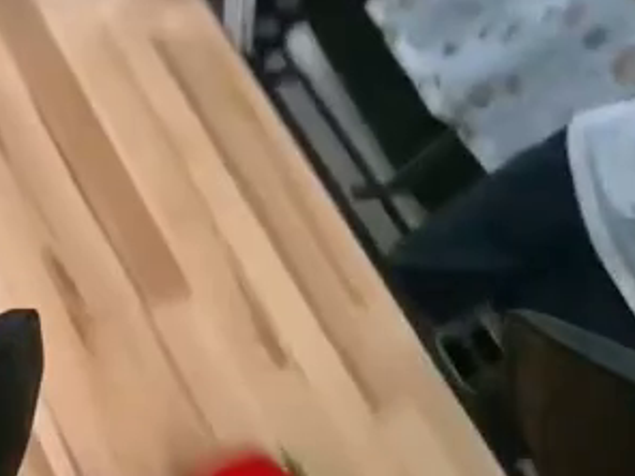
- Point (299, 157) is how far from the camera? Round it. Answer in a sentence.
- The depth is 58 cm.
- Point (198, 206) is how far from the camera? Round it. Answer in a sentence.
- The depth is 47 cm.
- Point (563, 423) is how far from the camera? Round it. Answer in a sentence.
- The depth is 10 cm.
